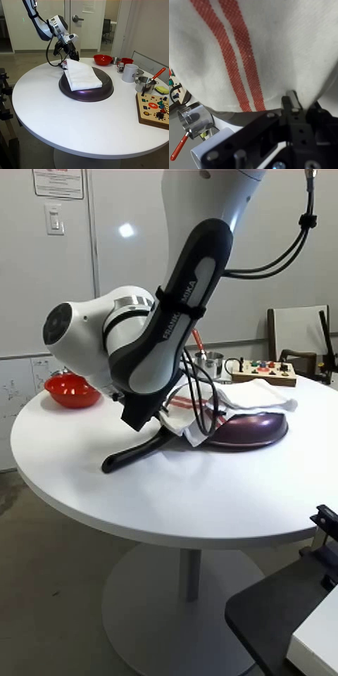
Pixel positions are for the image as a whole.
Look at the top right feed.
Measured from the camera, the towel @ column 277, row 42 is 12.8 cm away.
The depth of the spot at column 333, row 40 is 10.8 cm.
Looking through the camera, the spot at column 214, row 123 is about 51.1 cm away.
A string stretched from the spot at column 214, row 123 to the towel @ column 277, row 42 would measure 43.1 cm.
